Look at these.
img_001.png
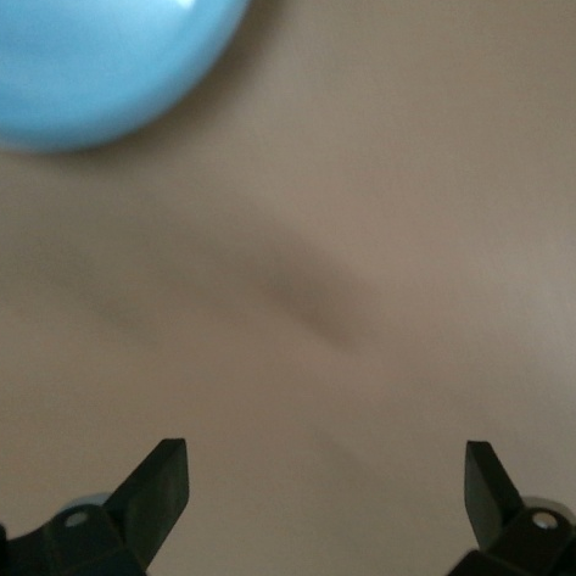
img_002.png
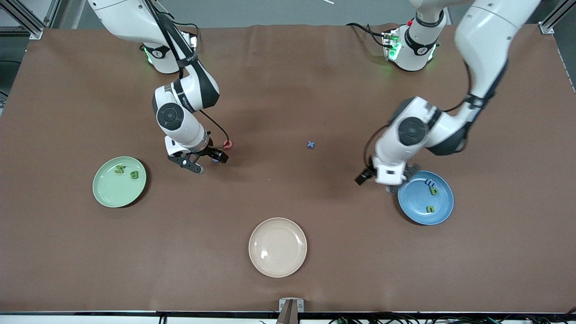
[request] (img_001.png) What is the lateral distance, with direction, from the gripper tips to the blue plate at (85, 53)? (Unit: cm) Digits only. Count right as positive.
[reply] -10.6
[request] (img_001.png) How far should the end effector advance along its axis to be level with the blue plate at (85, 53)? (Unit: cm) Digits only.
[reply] 5.2
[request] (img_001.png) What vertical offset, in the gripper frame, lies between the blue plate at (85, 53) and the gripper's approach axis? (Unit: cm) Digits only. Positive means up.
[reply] 16.0
